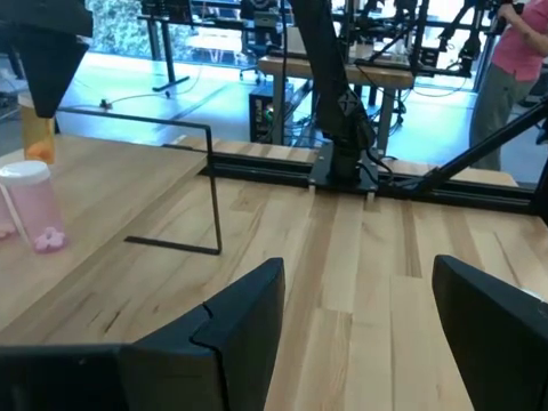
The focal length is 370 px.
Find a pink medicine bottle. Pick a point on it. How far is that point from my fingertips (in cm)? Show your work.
Where the fingertips would meet: pixel (358, 273), depth ≈ 11.0 cm
Pink medicine bottle: pixel (25, 178), depth ≈ 23.5 cm
Ahead = object depth − fingertip depth = 23.5 − 11.0 = 12.5 cm
Right of the fingertips ≈ -20.2 cm
Down from the fingertips ≈ -3.9 cm
Distance = √(ahead² + right² + down²) = √(12.5² + (-20.2)² + (-3.9)²) = 24.1 cm
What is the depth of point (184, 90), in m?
3.921
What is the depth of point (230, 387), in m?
0.064
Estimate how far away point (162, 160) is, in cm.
40.8
